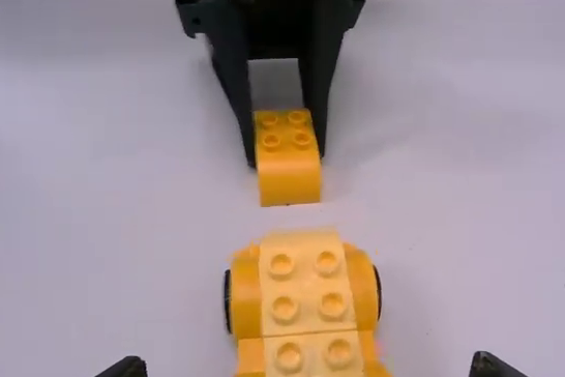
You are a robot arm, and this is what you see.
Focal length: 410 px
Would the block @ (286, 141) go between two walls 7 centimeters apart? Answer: yes
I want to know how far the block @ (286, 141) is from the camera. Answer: The distance from the camera to the block @ (286, 141) is 209 millimeters.
